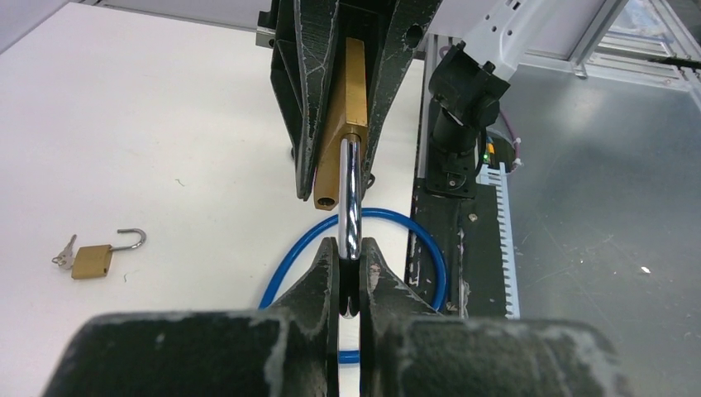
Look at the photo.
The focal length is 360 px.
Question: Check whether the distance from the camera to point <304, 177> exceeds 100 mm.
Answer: Yes.

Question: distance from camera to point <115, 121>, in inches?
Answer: Maybe 20.6 in.

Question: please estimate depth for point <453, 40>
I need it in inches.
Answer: About 27.9 in.

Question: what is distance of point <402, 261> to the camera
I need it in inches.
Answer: I'd estimate 16.9 in.

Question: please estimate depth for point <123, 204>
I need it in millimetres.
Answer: 443 mm or so.

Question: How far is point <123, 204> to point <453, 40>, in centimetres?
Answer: Straight line: 64.0 cm.

